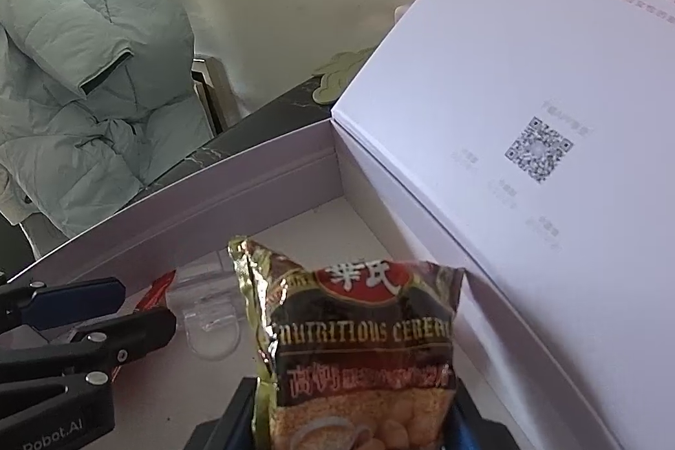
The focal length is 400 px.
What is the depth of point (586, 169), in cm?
10.7
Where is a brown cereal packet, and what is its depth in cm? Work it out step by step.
Pixel: (355, 347)
Edge pixels: (255, 406), (444, 418)
Apparent span = sqrt((444 - 255)**2 + (418 - 406)**2) = 189 px
Real span ~ 4.8 cm
Distance = focal length * real span / apparent span = 400 * 4.8 / 189 = 10.2 cm
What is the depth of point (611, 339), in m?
0.098
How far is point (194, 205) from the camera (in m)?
0.197
